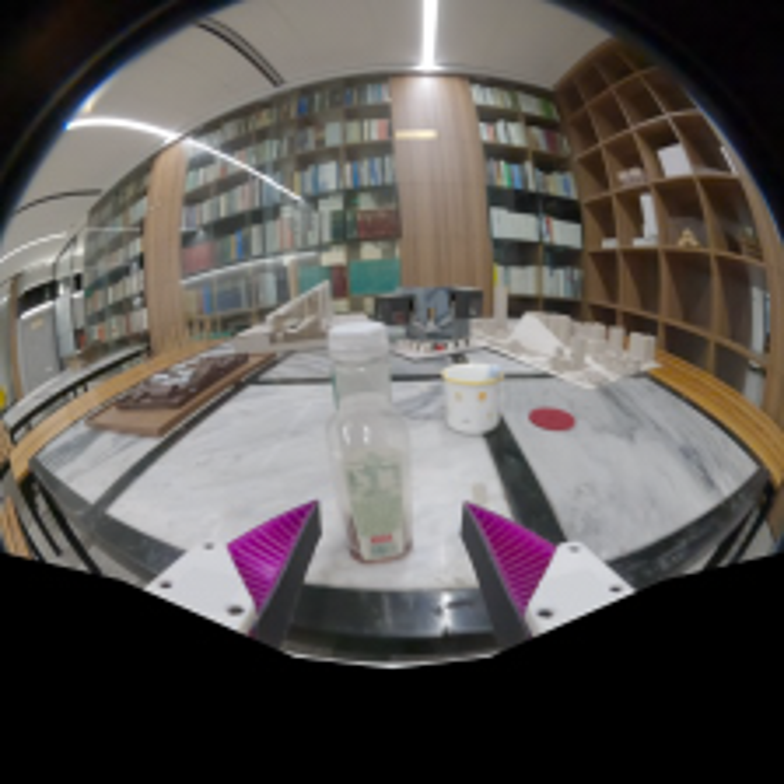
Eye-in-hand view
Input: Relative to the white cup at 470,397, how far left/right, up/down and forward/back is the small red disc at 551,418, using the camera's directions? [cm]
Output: 16.8 cm to the right, 3.9 cm down, 5.5 cm forward
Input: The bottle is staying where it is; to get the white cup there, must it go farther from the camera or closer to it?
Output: closer
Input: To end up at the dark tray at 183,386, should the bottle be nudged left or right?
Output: left
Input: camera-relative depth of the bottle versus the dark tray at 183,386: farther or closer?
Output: closer
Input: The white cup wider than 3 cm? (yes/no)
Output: yes
